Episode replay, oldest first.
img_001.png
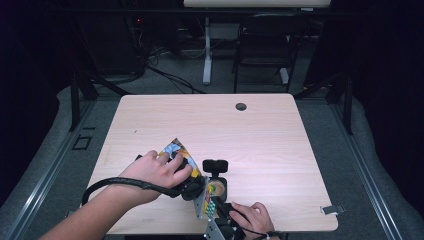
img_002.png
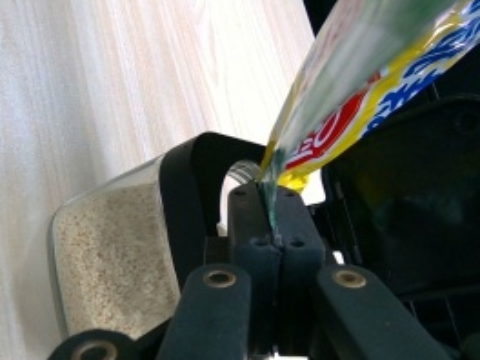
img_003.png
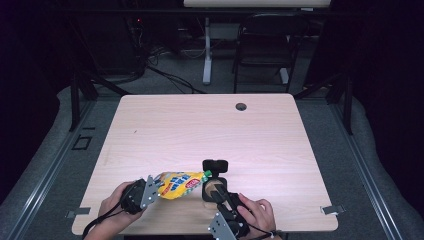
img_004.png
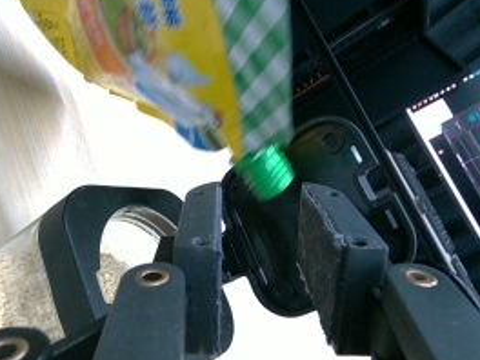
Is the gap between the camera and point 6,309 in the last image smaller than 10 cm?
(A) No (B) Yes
(A) No
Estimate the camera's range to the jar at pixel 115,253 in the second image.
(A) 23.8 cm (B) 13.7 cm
(B) 13.7 cm
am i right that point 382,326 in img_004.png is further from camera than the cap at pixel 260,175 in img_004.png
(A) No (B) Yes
(A) No
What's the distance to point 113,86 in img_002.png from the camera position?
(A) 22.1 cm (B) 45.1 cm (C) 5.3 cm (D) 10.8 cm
(A) 22.1 cm
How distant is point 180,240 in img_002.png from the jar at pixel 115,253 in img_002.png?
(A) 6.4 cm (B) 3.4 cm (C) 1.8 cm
(B) 3.4 cm
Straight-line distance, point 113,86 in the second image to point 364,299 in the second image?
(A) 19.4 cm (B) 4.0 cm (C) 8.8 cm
(A) 19.4 cm
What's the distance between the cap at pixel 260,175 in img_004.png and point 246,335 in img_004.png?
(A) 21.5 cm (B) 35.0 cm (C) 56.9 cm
(A) 21.5 cm
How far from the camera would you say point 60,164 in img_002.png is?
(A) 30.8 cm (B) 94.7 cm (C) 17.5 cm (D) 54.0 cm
(C) 17.5 cm
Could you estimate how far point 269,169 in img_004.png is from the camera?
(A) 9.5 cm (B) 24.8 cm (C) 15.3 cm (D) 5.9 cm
(C) 15.3 cm
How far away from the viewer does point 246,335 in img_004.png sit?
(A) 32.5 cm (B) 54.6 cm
(A) 32.5 cm
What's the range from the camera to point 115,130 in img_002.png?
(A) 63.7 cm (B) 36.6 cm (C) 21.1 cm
(C) 21.1 cm
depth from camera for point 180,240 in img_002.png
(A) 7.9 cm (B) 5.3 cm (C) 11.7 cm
(C) 11.7 cm
